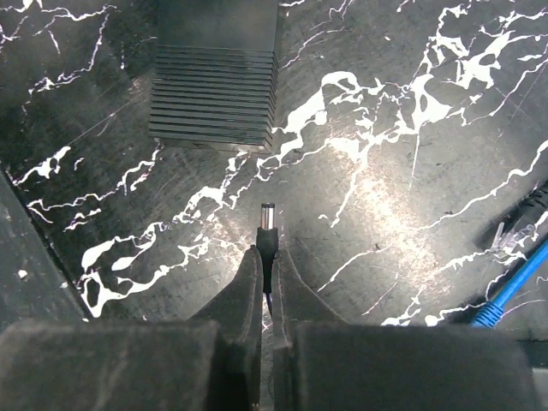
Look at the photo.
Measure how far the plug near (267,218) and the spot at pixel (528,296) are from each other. roughly 17.1 centimetres
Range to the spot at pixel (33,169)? The depth is 23.6 centimetres.
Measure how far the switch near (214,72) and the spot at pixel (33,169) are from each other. Roughly 13.6 centimetres in a straight line.
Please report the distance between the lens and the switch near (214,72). Roughly 20.0 centimetres.
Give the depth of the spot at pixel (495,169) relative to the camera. Estimated at 21.1 centimetres.
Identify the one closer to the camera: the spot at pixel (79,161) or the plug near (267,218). I'd say the plug near (267,218).
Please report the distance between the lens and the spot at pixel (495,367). The spot at pixel (495,367) sits about 3.2 centimetres away.
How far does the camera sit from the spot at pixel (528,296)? That's 21.0 centimetres.
